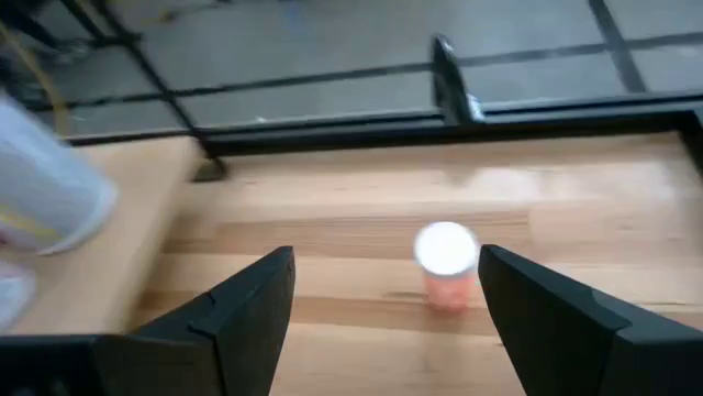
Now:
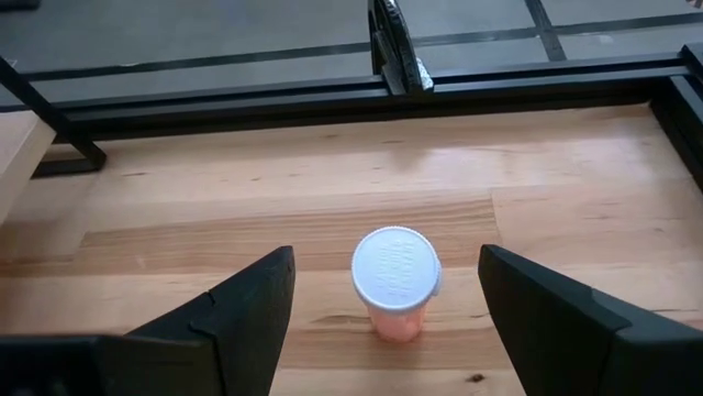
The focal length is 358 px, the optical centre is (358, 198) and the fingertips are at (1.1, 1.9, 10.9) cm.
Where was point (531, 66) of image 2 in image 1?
[569, 102]
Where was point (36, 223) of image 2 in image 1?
[186, 216]
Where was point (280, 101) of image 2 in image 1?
[361, 129]
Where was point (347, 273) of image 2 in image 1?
[412, 261]
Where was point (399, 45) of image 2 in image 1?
[454, 85]
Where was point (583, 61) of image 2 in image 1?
[617, 96]
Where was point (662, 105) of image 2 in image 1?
[689, 134]
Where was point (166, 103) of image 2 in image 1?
[275, 129]
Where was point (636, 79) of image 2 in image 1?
[664, 112]
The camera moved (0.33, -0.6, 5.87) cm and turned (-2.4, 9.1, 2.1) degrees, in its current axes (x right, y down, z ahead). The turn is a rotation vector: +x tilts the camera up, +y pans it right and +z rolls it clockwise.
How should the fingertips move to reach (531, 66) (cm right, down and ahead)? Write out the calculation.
Same point in image 1: (569, 102)
Lens distortion: small
Without the rotation = (569, 102) rotated by (2.4, -9.1, -2.1) degrees = (497, 87)
Parallax in x = 497 − 531 = -34 px
Pixels from centre = 497 − 358 = 139 px
Depth = (focal length × move right − pixels from centre × move ahead) / parallax = (358 × 0.33 − 139 × 5.87) / (-34) = (118.14 − 815.93) / (-34) = -697.79 / (-34) = 20.5 cm
Right of the camera = (x − centre x) × depth / focal length = (531 − 358) × 20.5 / 358 = 9.9 cm
Down from the camera = (y − centre y) × depth / focal length = (66 − 198) × 20.5 / 358 = -7.6 cm
From the fingertips = (right, down, depth) − fingertips = (9.9, -7.6, 20.5) − (1.1, 1.9, 10.9) = (8.8, -9.5, 9.6) cm
If I closed now, would that point be between the fingertips? no
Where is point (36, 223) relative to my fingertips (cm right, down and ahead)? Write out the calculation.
Same point in image 1: (186, 216)
Lens distortion: small
Without the rotation = (186, 216) rotated by (2.4, -9.1, -2.1) degrees = (111, 210)
Parallax in x = 111 − 36 = 75 px
Pixels from centre = 111 − 358 = -247 px
Depth = (focal length × move right − pixels from centre × move ahead) / parallax = (358 × 0.33 − (-247) × 5.87) / 75 = (118.14 − (-1449.89)) / 75 = 1568.03 / 75 = 20.9 cm
Right of the camera ≈ -19.1 cm
Down from the camera ≈ 1.5 cm
From the fingertips = (right, down, depth) − fingertips = (-19.1, 1.5, 20.9) − (1.1, 1.9, 10.9) = (-20.2, -0.4, 10.0) cm
If I closed now, would that point be between the fingertips? no
